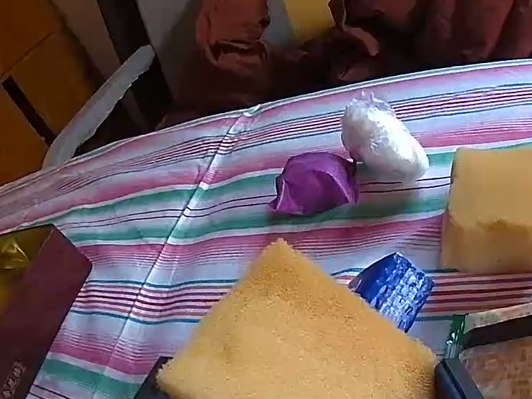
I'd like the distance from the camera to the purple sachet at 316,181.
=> 27.2 cm
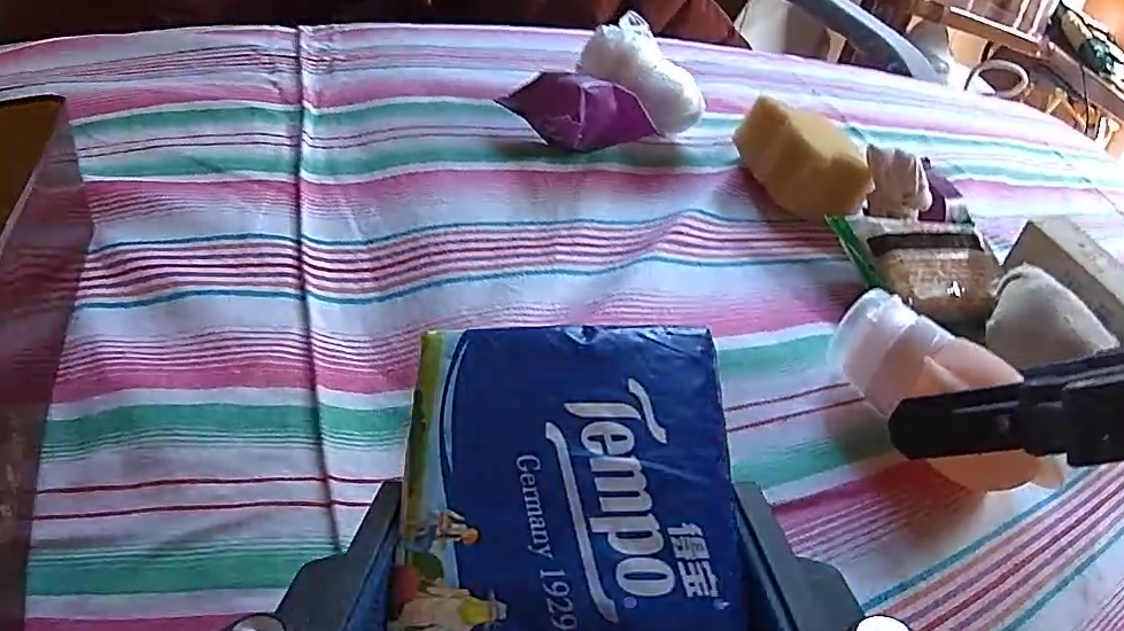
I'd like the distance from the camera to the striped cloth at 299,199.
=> 26.0 cm
